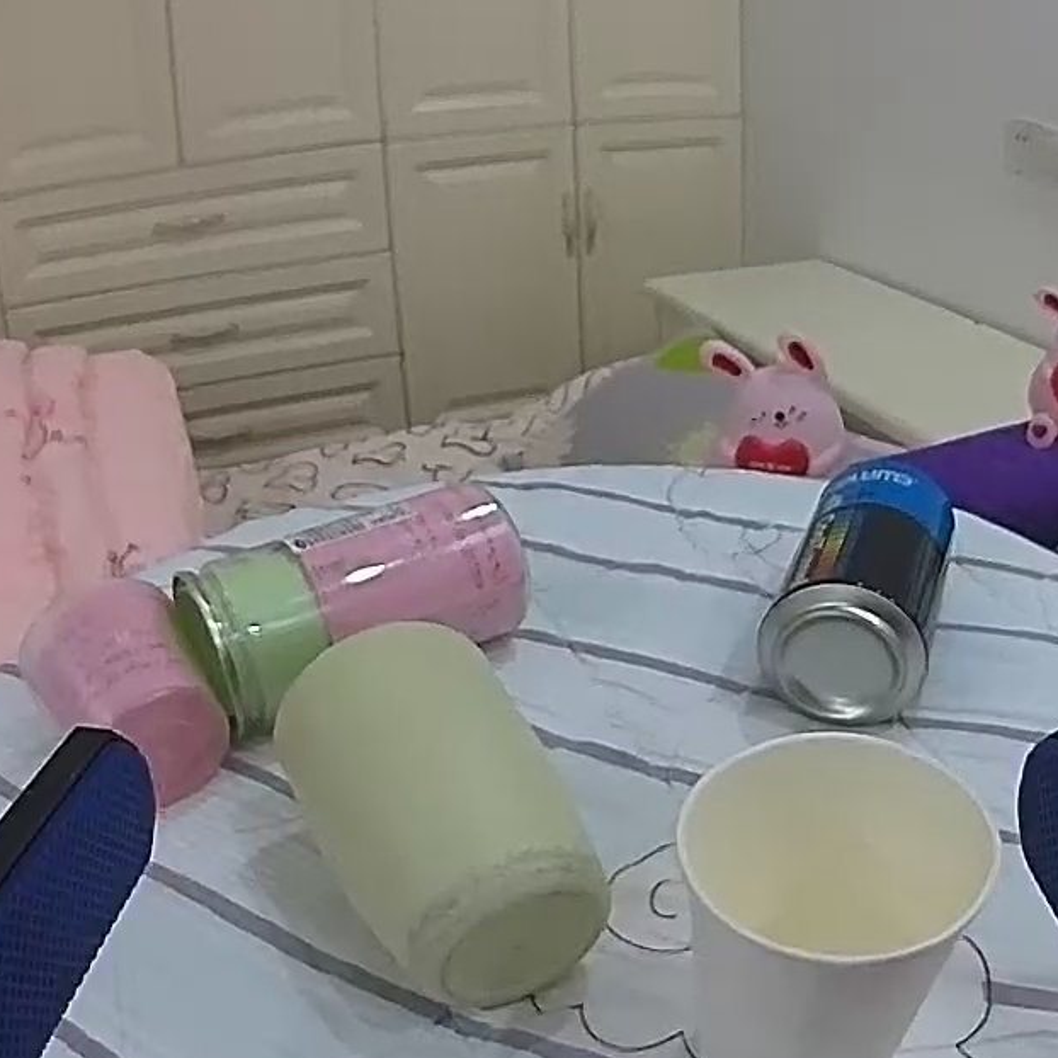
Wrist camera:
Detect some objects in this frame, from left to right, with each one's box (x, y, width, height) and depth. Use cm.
1. pink cup: [19, 578, 212, 230], 34.0 cm
2. pale green cup: [274, 623, 335, 386], 26.5 cm
3. pink rabbit toy: [701, 335, 155, 143], 79.5 cm
4. black blue can: [757, 461, 197, 264], 36.5 cm

